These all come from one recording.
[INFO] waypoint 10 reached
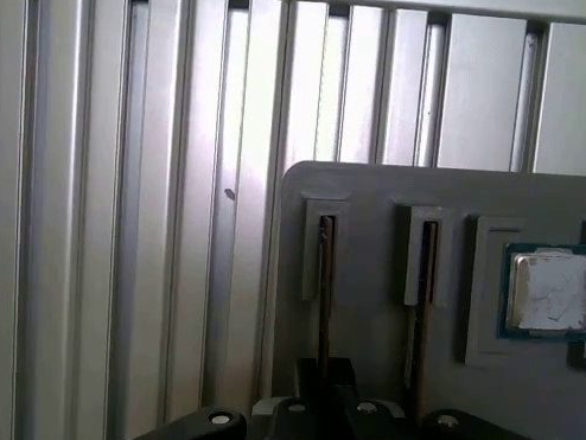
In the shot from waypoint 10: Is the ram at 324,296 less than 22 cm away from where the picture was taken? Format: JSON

{"result": true}

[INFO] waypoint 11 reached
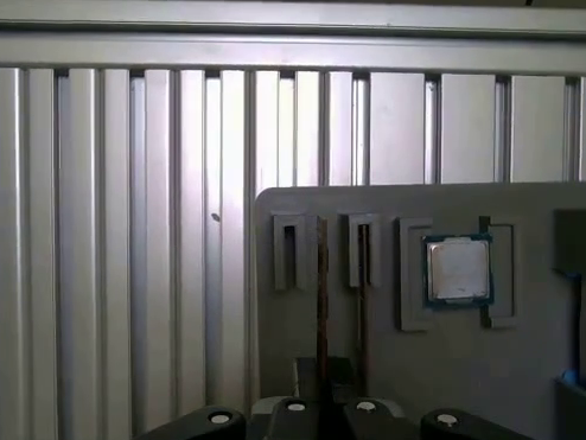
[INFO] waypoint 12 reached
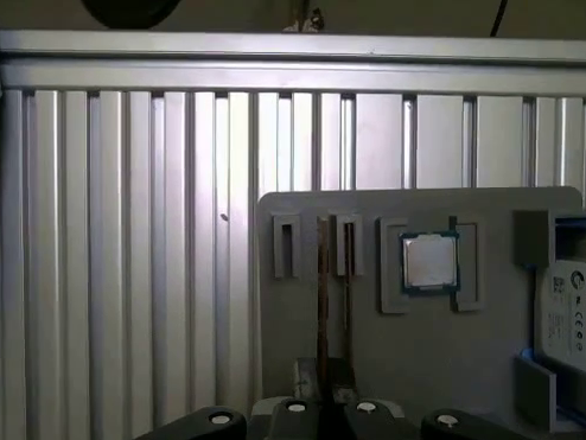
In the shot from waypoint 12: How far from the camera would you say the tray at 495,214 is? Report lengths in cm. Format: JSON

{"result_cm": 29.5}

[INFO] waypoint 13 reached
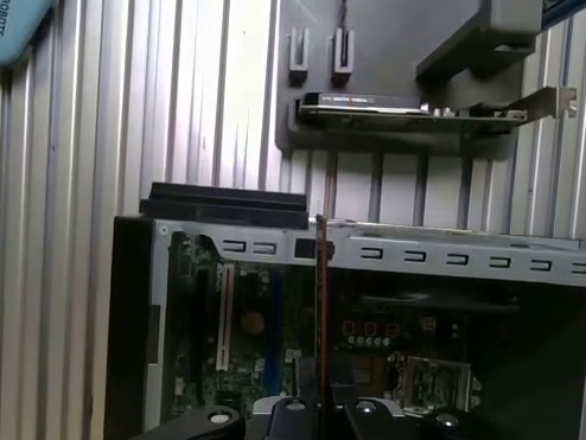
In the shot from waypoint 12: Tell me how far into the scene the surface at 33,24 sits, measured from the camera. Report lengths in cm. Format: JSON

{"result_cm": 107.2}

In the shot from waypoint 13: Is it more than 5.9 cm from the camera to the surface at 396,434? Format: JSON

{"result": true}

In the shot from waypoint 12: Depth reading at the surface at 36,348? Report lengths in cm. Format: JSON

{"result_cm": 28.6}

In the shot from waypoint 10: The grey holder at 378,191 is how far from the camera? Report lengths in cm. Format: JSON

{"result_cm": 18.1}

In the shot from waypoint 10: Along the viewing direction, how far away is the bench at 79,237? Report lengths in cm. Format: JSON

{"result_cm": 18.9}

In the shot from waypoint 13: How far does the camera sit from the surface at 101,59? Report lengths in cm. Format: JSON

{"result_cm": 39.0}

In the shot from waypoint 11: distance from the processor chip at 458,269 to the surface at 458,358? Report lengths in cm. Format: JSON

{"result_cm": 5.1}

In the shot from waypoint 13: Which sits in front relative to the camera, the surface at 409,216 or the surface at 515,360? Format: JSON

{"result": "surface at 515,360"}

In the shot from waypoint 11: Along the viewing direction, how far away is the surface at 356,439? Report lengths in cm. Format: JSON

{"result_cm": 9.9}

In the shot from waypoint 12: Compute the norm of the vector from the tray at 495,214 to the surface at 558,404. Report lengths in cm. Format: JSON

{"result_cm": 11.7}

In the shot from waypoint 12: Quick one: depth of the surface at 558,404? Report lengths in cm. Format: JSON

{"result_cm": 26.9}

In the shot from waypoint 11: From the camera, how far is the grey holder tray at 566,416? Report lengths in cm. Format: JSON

{"result_cm": 24.4}

